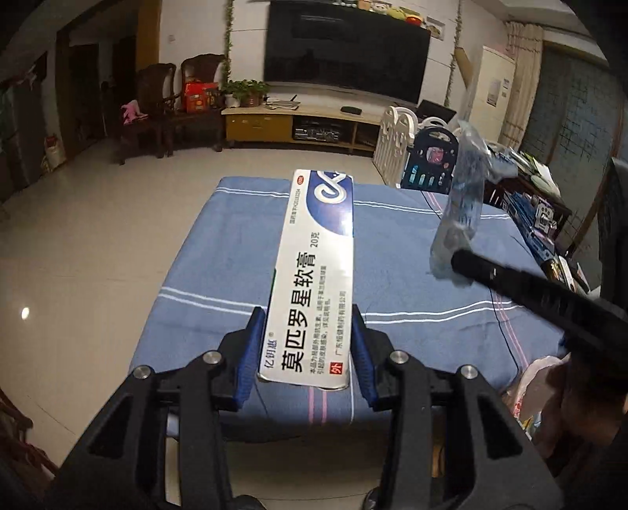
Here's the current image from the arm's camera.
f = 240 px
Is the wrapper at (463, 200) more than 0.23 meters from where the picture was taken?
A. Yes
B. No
B
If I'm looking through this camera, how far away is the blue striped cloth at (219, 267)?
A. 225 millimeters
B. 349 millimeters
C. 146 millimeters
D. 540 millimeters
B
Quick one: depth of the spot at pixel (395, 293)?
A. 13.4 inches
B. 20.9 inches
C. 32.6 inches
A
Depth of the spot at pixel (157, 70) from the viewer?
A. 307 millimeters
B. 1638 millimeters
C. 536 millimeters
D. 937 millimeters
B
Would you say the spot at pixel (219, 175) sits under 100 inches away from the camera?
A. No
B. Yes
B
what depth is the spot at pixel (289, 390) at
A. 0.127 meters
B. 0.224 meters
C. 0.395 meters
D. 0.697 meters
B
